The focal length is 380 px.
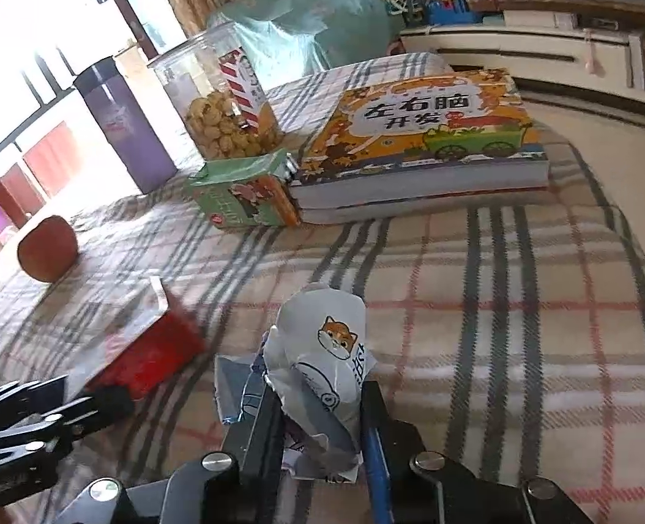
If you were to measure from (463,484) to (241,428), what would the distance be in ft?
0.176

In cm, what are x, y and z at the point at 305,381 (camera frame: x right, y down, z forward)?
(-0.5, 3.2, 9.7)

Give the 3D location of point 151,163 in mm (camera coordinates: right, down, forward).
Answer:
(-214, -128, 431)

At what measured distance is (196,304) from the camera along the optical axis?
219 mm

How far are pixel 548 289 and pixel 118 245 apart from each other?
15.17 inches

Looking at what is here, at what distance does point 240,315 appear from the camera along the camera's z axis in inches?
7.65

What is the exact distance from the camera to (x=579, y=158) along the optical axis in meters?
0.193

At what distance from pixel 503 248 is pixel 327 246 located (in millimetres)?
95

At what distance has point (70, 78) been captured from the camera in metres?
2.346

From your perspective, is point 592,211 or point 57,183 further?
point 57,183

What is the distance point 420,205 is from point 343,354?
123mm

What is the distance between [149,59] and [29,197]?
1562 millimetres

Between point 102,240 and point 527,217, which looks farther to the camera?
point 102,240

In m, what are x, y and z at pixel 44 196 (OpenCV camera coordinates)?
(-2.311, -0.604, 2.505)

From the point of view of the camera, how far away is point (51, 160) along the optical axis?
246.6 cm

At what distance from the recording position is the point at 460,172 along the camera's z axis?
0.619 ft

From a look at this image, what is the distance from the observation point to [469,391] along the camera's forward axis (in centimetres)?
11.4

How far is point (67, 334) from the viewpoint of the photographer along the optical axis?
26.2cm

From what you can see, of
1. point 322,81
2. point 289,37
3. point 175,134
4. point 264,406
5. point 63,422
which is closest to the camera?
point 264,406

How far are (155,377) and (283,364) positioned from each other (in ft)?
0.369

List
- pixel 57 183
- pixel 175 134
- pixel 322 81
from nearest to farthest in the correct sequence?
1. pixel 322 81
2. pixel 175 134
3. pixel 57 183

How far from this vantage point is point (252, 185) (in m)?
0.237

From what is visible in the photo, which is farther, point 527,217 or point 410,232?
point 410,232
